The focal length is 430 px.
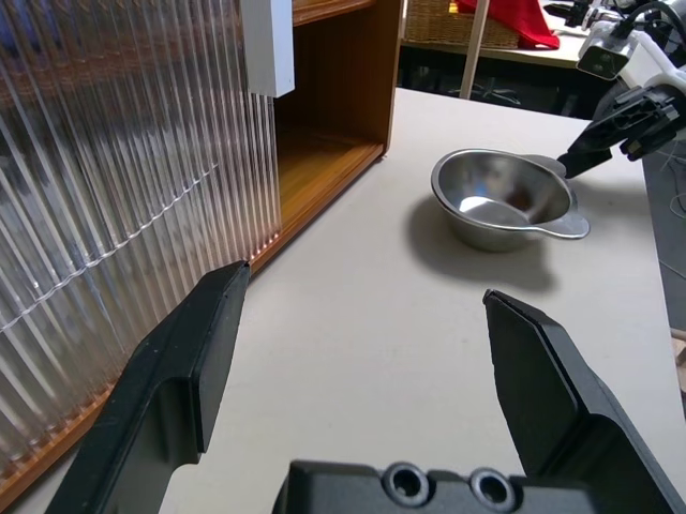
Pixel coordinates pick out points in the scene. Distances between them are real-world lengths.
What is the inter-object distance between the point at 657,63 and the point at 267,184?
0.35m

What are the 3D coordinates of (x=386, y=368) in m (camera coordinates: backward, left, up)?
(-0.239, -0.024, -0.063)

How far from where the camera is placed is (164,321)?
7.8 cm

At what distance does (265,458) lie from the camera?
0.20 metres

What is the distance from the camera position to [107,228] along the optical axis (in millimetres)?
176

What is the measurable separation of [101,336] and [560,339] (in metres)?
0.19

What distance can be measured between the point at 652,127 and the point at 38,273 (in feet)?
1.42

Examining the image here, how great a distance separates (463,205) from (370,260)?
0.381ft

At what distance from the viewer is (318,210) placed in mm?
351

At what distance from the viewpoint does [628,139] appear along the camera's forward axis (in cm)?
36.2

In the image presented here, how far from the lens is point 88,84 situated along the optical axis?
15.1cm

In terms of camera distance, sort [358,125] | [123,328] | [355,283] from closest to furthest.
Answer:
[123,328] < [355,283] < [358,125]

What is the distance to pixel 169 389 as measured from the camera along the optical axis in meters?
0.07

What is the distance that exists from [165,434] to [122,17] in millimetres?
157

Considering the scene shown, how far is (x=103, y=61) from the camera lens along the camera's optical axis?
15.4 cm

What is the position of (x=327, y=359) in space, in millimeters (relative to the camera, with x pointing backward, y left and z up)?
(-243, 9, -58)

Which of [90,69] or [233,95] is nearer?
[90,69]

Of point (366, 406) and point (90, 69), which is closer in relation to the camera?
point (90, 69)

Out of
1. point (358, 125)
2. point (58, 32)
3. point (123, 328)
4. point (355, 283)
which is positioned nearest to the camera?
point (58, 32)

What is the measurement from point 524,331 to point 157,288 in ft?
0.59

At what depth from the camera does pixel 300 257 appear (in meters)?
0.32

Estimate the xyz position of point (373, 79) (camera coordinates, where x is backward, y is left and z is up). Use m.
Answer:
(-0.408, -0.029, 0.174)
